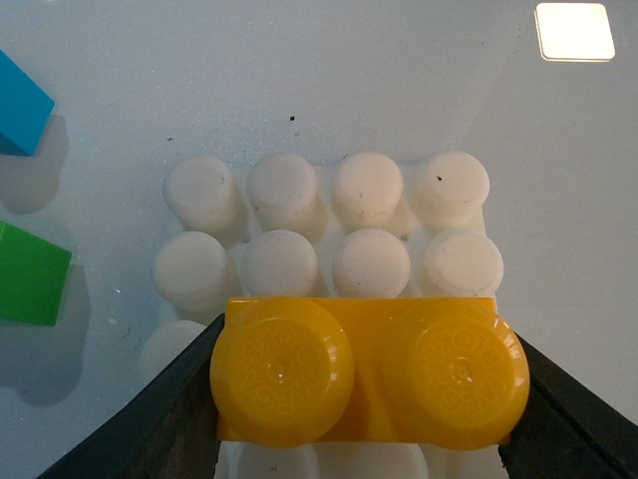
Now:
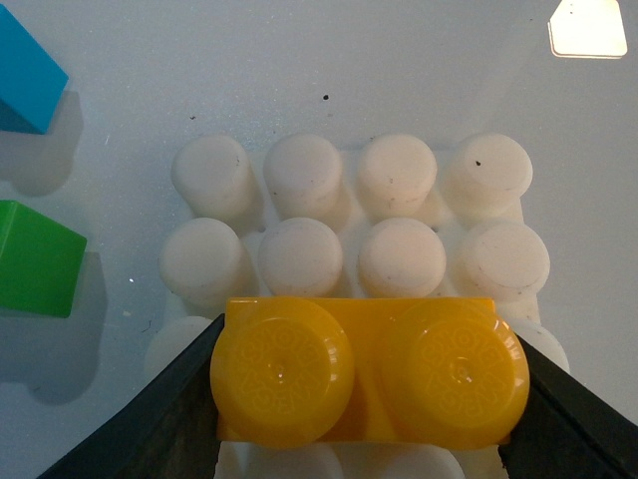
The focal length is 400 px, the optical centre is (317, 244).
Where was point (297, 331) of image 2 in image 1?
moved
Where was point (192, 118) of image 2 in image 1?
[169, 139]
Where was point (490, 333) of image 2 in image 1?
on the gripper
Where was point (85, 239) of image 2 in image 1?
[69, 254]
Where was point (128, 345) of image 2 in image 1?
[110, 351]
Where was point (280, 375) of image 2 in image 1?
moved
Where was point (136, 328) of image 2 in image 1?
[117, 335]
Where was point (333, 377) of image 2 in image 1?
moved
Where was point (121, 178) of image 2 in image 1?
[104, 195]
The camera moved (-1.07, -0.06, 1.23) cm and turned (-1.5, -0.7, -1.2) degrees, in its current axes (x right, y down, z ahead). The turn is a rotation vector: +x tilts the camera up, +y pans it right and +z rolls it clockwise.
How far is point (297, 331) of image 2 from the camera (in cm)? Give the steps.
Same point in image 1: it moved, so can't triangulate
Estimated depth ≈ 7.4 cm
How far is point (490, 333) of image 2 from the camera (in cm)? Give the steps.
Same point in image 1: it moves with the camera, so can't triangulate
Estimated depth ≈ 7.1 cm
